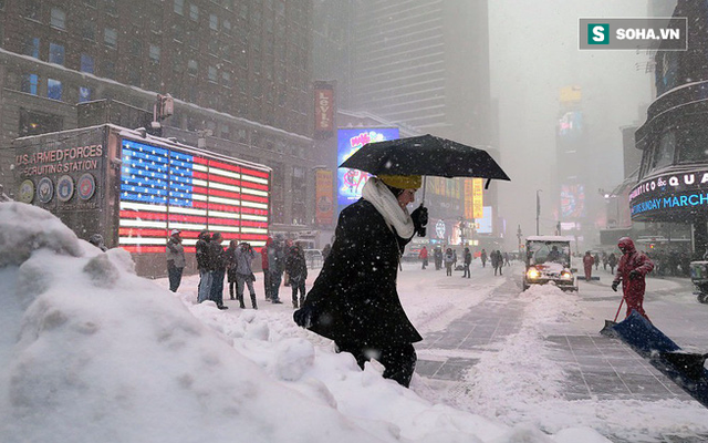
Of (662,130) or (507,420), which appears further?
(662,130)

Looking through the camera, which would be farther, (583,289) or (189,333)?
(583,289)

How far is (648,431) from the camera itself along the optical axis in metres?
3.93

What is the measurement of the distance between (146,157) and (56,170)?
335 cm

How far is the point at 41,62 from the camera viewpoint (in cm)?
3478

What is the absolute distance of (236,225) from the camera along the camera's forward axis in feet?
79.8

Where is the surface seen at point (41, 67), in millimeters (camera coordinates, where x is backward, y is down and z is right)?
(-34844, -11434, -23154)

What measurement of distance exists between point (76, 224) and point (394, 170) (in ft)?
61.7

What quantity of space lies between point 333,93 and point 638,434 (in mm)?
61604

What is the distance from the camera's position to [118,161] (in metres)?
18.2

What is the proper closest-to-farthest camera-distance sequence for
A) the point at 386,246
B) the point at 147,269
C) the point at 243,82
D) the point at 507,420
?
the point at 386,246
the point at 507,420
the point at 147,269
the point at 243,82

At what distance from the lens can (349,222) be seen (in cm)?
286

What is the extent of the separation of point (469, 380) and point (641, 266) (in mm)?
4813

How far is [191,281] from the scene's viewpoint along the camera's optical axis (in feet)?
61.5

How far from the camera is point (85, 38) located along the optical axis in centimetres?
3859

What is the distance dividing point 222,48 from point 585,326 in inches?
2034

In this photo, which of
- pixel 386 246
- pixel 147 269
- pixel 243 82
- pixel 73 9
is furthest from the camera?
pixel 243 82

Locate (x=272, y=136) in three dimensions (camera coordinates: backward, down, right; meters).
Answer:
(-58.09, -10.45, -10.04)

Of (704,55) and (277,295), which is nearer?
(277,295)

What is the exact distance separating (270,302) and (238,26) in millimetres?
49305

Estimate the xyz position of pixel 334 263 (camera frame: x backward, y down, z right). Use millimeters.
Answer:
(-2867, 253, -118)

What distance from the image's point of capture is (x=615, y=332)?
10.6ft

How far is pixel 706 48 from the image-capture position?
28.5 meters
